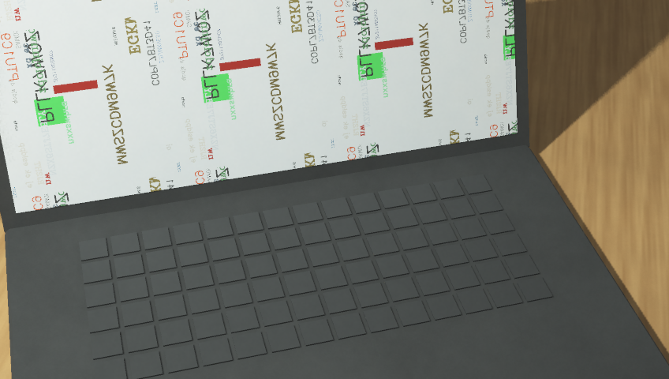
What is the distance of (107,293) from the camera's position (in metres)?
0.58

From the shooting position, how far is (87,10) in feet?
1.95

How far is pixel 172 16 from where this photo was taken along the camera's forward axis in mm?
609

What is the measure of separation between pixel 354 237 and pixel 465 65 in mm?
140

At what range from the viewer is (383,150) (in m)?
0.67

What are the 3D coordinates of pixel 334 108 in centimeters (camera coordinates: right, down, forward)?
(0.0, -5.2, 65.1)

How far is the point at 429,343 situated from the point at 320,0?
8.76 inches

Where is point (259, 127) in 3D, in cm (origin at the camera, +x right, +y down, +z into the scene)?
(-4.8, -3.9, 64.2)

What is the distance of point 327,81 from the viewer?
2.116ft

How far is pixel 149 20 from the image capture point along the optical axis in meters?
0.61

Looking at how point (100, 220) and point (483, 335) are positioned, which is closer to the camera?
point (483, 335)

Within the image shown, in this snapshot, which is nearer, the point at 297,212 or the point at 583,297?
the point at 583,297

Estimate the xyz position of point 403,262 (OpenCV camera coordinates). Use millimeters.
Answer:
(42, 44, 608)

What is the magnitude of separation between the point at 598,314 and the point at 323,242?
6.60 inches

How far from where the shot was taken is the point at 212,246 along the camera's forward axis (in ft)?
2.01

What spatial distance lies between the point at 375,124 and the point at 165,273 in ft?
0.56

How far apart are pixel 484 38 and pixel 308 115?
12.7cm

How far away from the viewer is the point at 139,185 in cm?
63.4

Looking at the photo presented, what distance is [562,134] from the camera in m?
0.72

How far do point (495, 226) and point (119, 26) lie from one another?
0.855ft
